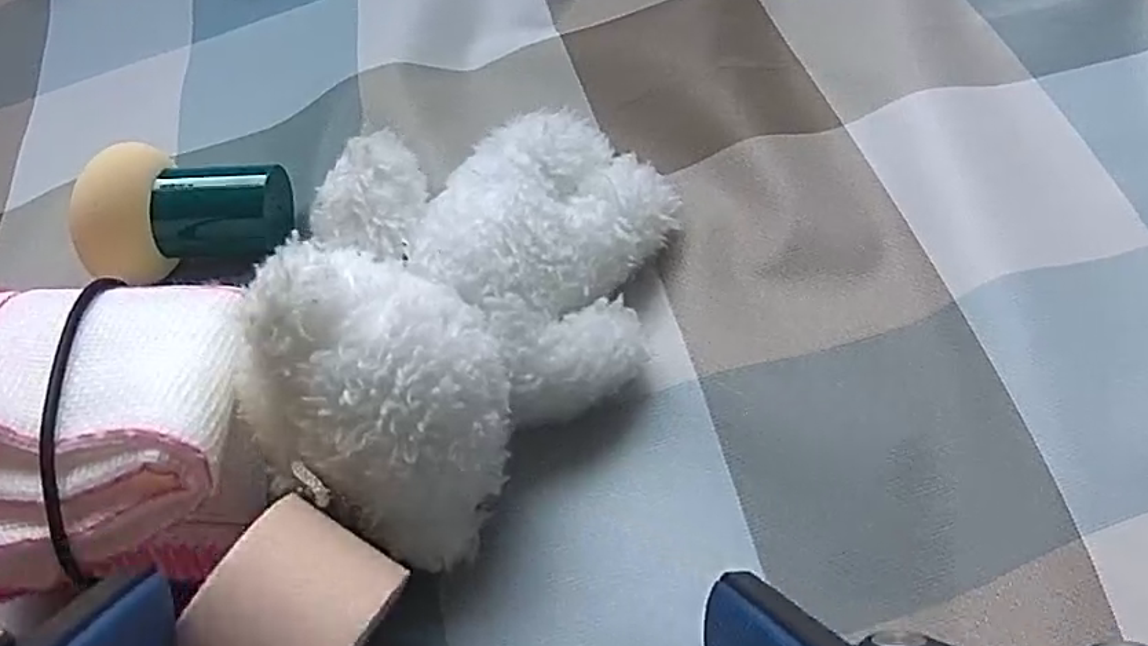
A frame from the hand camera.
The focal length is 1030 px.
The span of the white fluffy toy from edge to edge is 0.070 meters.
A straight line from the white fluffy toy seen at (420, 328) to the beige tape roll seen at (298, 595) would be 0.052 meters long.
